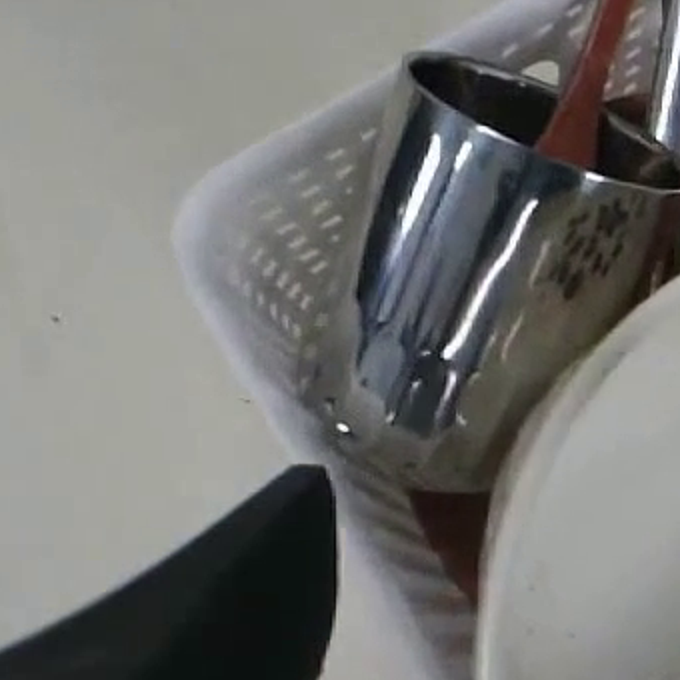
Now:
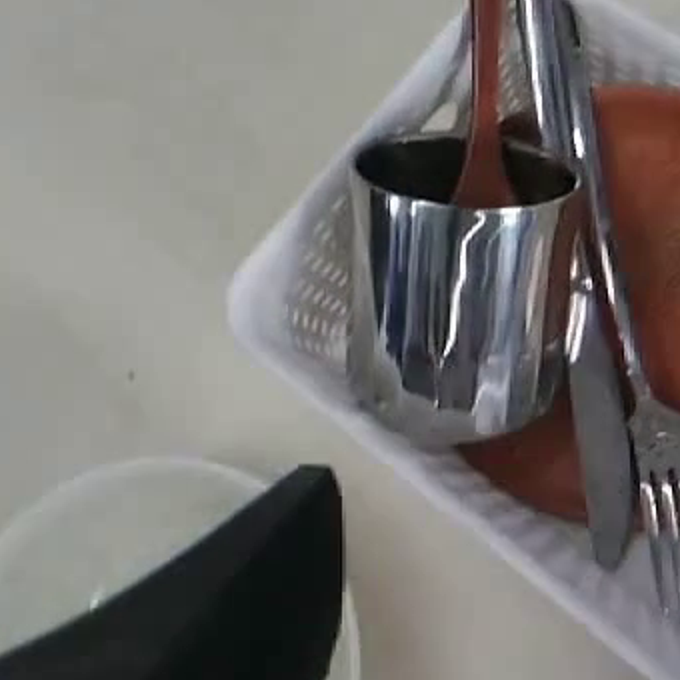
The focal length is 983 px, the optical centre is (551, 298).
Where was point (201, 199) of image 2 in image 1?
[215, 122]
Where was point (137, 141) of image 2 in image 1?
[165, 38]
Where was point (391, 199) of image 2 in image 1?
[440, 117]
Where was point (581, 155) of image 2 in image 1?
out of view
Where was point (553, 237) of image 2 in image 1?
[643, 241]
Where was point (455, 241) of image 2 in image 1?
[510, 199]
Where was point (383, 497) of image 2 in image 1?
hidden
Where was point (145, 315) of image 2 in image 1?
[100, 236]
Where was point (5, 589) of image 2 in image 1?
out of view
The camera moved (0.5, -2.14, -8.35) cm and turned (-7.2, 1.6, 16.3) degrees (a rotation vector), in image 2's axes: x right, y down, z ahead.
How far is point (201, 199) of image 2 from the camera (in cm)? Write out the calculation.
Match in image 1: (215, 122)
Lens distortion: small
Corrected for the turn = (215, 122) rotated by (7.2, -1.6, -16.3) degrees = (120, 101)
Shift in y = 101 - 199 = -98 px
Pixels from centre = 101 - 298 = -197 px
Depth = (focal length * move down - pixels from centre * move ahead) / shift = (983 * (-2.14) - (-197) * (-8.35)) / (-98) = (-2103.62 - 1644.95) / (-98) = -3748.57 / (-98) = 38.3 cm
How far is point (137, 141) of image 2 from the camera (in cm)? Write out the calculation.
Match in image 1: (165, 38)
Lens distortion: small
Corrected for the turn = (165, 38) rotated by (7.2, -1.6, -16.3) degrees = (41, 29)
Shift in y = 29 - 141 = -112 px
Pixels from centre = 29 - 298 = -269 px
Depth = (focal length * move down - pixels from centre * move ahead) / shift = (983 * (-2.14) - (-269) * (-8.35)) / (-112) = (-2103.62 - 2246.15) / (-112) = -4349.77 / (-112) = 38.8 cm
